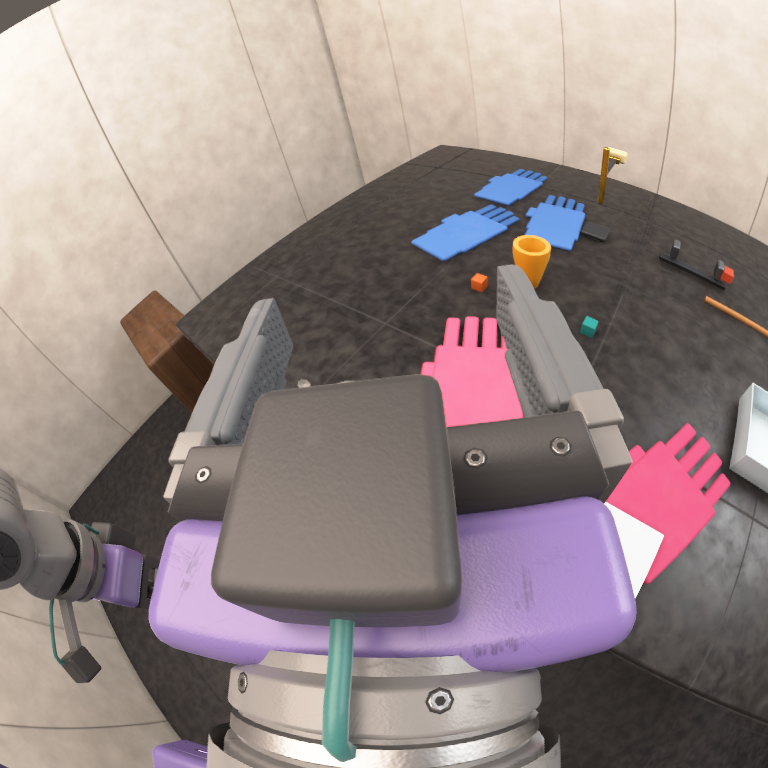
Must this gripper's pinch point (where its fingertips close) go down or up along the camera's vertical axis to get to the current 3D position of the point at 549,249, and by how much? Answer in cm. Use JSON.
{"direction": "up", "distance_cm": 33.9}

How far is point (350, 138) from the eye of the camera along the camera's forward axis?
242.3 cm

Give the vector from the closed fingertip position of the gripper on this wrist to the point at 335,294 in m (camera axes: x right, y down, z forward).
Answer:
(-0.160, -0.259, 1.004)

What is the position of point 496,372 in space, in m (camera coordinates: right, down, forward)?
(0.264, -0.027, 0.828)

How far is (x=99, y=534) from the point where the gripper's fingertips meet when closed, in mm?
313

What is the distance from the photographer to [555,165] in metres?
1.56

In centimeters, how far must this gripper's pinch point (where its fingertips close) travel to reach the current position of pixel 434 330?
84.0

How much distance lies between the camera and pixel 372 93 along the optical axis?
1974mm

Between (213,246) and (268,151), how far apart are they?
74.4 cm

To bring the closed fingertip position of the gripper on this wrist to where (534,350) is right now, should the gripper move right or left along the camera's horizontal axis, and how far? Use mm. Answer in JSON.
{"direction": "right", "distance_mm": 43}

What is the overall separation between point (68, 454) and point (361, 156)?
3.09 metres

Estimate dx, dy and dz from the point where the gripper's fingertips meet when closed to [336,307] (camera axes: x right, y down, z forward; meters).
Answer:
(-0.150, -0.206, 0.961)

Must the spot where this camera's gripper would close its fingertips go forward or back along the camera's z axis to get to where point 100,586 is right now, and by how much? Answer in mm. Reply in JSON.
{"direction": "forward", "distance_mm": 39}

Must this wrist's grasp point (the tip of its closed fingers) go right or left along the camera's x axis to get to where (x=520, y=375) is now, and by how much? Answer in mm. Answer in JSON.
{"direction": "right", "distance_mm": 47}

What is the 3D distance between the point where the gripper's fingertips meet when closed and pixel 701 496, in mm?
810

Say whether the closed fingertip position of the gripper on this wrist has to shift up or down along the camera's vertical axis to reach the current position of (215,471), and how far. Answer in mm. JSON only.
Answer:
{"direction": "down", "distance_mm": 54}

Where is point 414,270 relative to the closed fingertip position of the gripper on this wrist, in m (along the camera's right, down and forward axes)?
(0.099, -0.340, 1.002)

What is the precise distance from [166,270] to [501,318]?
2.33 m

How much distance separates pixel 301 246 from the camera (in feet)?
4.63

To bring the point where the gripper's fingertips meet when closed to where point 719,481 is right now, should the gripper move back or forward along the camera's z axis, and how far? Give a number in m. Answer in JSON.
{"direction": "forward", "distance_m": 0.383}
